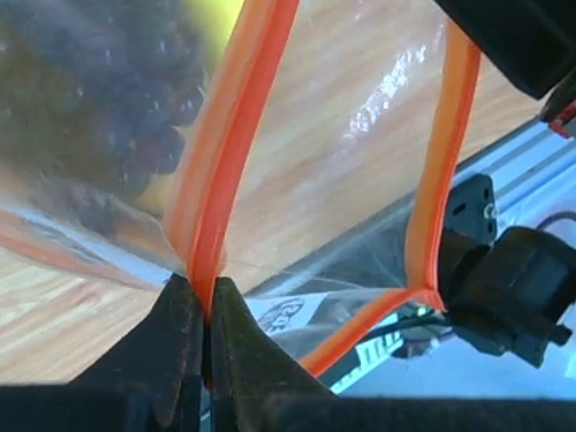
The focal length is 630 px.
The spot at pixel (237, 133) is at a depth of 4.0 inches.
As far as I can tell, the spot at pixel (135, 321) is 16.2 inches from the camera.
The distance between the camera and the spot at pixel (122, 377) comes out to 3.2 inches.
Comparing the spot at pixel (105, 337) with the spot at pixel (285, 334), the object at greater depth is the spot at pixel (285, 334).
